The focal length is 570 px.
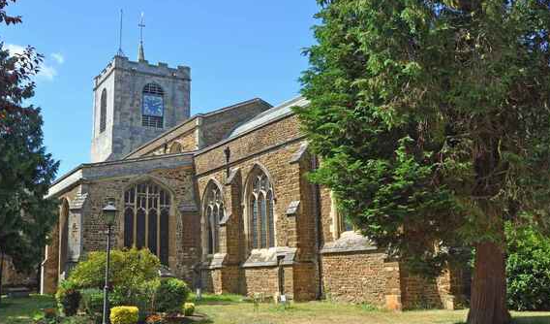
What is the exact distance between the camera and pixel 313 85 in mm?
13353

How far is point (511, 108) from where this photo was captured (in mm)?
11288

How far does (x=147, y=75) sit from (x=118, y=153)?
7.49 m

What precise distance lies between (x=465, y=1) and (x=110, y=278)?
11566 mm

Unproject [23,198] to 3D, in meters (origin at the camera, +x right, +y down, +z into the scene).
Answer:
(-10.13, 1.46, 22.42)

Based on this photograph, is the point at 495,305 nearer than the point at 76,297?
Yes

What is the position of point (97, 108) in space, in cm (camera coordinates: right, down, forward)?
(-1643, -497, 5175)

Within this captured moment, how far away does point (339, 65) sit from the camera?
41.3ft

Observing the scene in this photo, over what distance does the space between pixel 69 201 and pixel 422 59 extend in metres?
21.5

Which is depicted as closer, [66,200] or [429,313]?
[429,313]

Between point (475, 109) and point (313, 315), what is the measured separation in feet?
26.0

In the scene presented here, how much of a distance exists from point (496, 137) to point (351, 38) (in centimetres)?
367

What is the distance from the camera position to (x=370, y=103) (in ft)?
37.6

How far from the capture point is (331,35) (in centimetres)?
1276

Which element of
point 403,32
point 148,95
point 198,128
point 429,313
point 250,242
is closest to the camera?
point 403,32

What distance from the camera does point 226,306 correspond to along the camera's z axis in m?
19.0

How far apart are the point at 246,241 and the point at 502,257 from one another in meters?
13.6

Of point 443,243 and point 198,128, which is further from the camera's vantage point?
point 198,128

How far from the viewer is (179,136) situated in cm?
3645

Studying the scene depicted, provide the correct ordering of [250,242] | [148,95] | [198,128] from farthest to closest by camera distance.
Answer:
[148,95], [198,128], [250,242]

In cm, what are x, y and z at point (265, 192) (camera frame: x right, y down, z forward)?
(-39, 127, 2360)

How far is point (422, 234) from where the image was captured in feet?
39.9

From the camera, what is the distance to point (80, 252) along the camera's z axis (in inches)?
970
